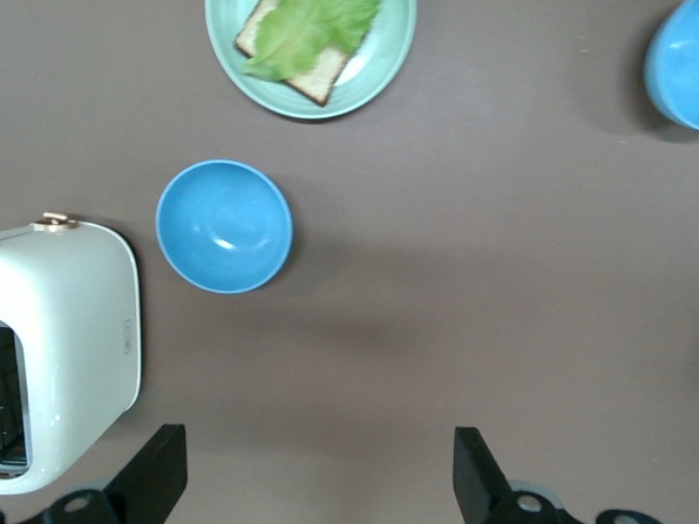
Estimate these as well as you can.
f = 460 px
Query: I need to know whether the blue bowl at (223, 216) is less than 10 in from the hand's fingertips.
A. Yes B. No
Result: B
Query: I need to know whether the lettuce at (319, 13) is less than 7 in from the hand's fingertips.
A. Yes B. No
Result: B
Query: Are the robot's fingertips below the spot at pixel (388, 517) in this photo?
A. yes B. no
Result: B
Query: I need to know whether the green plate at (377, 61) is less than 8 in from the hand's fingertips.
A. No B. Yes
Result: A
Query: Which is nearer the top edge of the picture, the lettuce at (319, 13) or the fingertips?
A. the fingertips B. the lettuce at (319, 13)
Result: B
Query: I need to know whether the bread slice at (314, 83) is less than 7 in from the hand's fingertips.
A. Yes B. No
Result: B
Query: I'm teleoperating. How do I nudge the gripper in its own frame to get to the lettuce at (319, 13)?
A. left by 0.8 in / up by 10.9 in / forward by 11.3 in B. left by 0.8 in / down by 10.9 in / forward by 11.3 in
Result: A
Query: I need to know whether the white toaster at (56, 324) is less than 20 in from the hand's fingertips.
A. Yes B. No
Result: A
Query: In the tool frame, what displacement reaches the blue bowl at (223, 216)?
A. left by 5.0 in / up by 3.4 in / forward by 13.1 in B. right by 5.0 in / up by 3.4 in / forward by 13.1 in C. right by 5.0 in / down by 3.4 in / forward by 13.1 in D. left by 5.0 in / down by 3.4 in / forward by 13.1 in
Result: A
